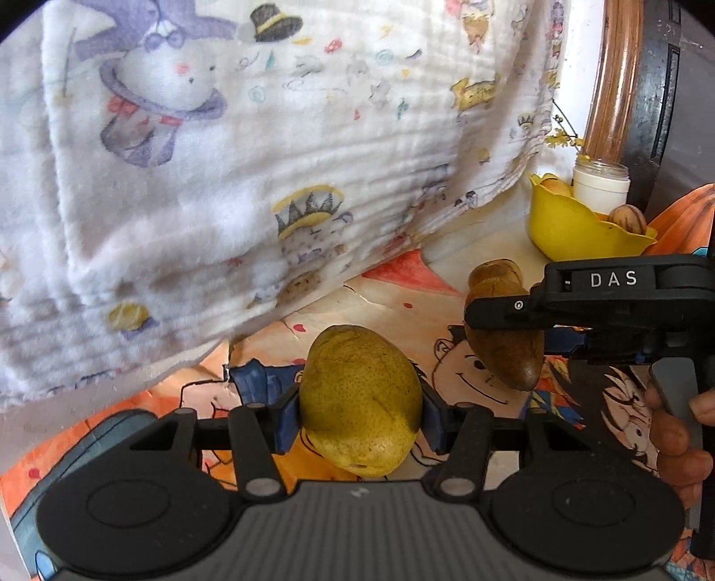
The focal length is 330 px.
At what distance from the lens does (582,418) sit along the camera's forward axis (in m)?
0.193

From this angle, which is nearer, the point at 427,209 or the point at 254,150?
the point at 254,150

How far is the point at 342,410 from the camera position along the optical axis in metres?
0.113

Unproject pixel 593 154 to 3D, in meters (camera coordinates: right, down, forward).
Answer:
(0.403, -0.268, 0.421)

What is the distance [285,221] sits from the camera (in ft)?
0.417

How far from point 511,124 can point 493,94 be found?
0.395 ft

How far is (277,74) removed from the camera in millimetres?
84

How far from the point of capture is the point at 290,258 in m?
0.147

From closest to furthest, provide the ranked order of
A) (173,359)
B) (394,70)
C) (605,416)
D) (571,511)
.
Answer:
1. (571,511)
2. (394,70)
3. (173,359)
4. (605,416)

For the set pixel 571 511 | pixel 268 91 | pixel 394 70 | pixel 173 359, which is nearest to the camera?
pixel 571 511

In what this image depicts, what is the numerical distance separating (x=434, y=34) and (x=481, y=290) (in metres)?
0.172

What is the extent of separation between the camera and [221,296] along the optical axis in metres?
0.125

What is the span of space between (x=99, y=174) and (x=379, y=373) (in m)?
0.113

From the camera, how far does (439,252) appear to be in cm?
33.9

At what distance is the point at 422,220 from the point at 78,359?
0.783 feet

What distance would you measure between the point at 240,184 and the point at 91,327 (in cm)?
7.3

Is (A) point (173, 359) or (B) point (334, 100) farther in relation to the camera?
(A) point (173, 359)

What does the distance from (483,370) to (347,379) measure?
0.470 feet

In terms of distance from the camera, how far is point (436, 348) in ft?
0.776

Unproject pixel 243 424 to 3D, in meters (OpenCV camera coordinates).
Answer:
(-0.033, 0.033, 0.086)

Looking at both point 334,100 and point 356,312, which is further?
point 356,312

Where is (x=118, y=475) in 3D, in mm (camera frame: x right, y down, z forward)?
(-52, 36, 51)

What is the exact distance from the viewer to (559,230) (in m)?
0.354
